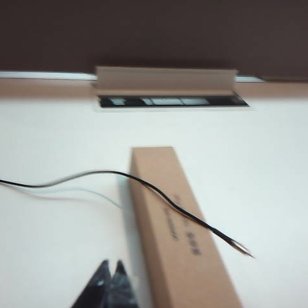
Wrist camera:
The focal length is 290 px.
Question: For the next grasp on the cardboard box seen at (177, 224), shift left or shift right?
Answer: Right.

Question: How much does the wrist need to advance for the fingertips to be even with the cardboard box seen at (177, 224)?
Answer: About 18.8 centimetres.

